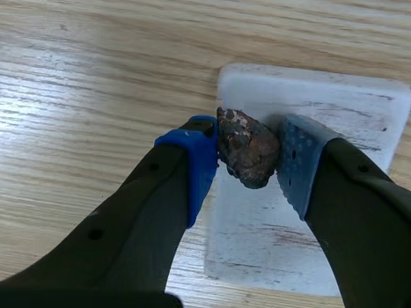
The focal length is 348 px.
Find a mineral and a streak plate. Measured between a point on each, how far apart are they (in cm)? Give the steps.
Mineral: at (244, 144), depth ≈ 12.8 cm
Streak plate: at (340, 105), depth ≈ 11.0 cm
Gap in the image plane ≈ 3.2 cm
Depth gap = 12.8 - 11.0 = 1.8 cm
Total distance = √(gap in the image plane² + depth gap²) = √(3.2² + 1.8²) = 3.7 cm
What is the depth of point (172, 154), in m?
0.108
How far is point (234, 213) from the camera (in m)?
0.138
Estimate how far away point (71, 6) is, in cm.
11.8
